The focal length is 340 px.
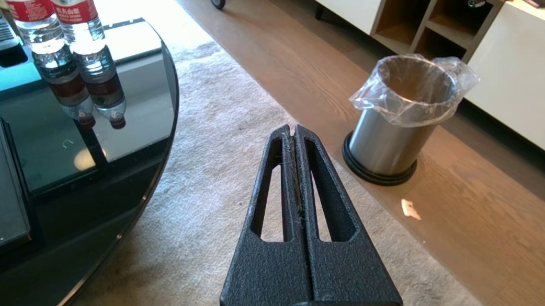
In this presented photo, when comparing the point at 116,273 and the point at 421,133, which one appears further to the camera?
the point at 421,133

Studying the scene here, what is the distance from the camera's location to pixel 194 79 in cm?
126.2

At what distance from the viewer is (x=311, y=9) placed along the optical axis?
5.614 ft

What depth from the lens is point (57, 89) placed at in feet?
1.745

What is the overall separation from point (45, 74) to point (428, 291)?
91.9cm

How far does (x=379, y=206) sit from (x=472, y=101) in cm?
50.3

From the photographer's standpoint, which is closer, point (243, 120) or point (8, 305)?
point (8, 305)

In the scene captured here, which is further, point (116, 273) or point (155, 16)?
point (155, 16)

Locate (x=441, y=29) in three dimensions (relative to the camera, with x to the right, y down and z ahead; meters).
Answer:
(0.544, -0.399, 1.117)

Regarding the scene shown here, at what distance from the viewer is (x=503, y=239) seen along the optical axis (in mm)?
936

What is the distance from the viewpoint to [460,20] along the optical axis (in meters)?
1.140

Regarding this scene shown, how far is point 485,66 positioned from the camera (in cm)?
104.9

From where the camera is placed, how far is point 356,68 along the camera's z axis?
4.597 feet

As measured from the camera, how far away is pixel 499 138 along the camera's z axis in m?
1.193

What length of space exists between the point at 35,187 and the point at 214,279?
0.481m

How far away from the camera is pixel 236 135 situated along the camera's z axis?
1096 millimetres

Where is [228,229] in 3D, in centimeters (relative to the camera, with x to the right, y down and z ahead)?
(-11.6, 19.8, 87.7)

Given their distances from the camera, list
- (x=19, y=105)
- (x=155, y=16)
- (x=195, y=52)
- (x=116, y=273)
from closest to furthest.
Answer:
1. (x=19, y=105)
2. (x=116, y=273)
3. (x=195, y=52)
4. (x=155, y=16)

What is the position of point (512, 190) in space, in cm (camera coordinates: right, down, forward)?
(72.5, 11.5, 104.7)

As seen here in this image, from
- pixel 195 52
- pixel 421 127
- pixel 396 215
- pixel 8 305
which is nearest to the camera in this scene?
pixel 8 305

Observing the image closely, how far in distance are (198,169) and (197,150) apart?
7.5 centimetres

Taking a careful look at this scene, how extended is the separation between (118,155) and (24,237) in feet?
0.469

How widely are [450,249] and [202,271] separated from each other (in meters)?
0.638
